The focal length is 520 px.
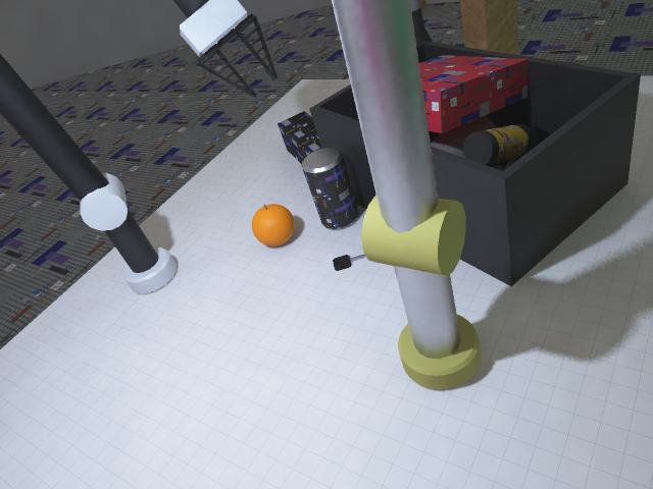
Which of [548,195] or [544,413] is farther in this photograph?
[548,195]

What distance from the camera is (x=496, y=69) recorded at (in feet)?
2.39

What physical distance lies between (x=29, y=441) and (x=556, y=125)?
0.87m

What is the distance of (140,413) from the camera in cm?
67.9

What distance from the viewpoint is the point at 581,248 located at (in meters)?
0.69

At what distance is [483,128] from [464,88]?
14.7 cm

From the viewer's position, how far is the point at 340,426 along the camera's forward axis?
58.7cm

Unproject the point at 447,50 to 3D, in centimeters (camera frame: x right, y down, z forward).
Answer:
(20.3, -32.7, 87.2)

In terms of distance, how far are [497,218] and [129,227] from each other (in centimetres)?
54.6

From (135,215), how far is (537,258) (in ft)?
6.59

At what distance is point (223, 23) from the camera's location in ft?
2.44

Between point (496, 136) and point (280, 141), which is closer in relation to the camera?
point (496, 136)

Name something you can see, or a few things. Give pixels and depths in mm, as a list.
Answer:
- can (331, 187): 801 mm
- key (345, 262): 787 mm
- bottle (501, 144): 706 mm
- box (469, 88): 700 mm

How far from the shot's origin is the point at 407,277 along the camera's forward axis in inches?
19.81

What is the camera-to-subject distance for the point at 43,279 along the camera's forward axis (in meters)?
2.13

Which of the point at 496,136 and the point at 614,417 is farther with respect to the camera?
the point at 496,136

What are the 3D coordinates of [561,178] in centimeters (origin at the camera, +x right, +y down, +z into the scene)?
(28.9, -8.1, 63.7)

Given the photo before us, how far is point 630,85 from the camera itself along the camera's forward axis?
0.65m
